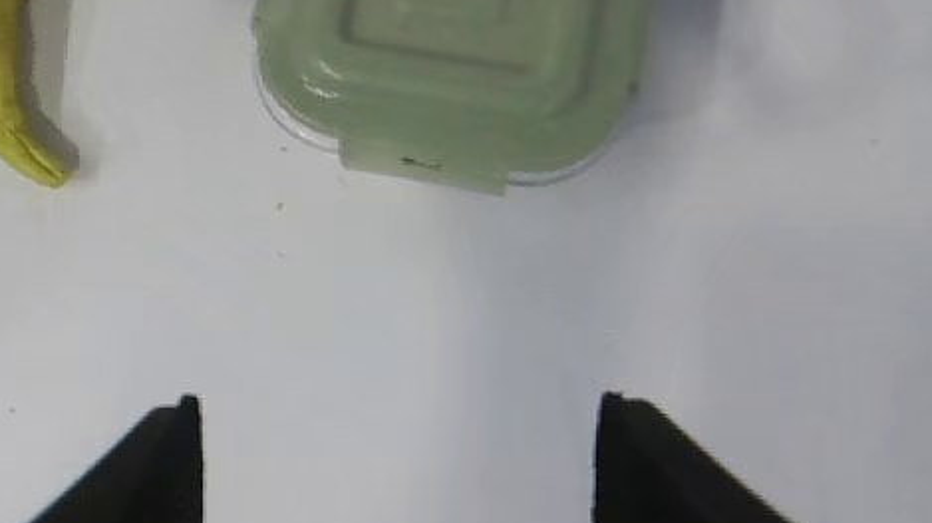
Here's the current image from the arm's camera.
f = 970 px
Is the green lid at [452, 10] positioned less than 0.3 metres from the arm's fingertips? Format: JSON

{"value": true}

